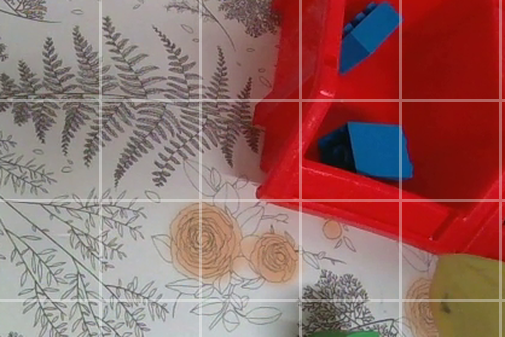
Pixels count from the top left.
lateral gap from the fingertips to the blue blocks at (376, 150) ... Right by 10.5 cm
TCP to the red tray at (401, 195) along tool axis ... 13.2 cm
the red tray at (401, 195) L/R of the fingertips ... Right
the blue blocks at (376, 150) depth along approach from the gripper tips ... 16.0 cm
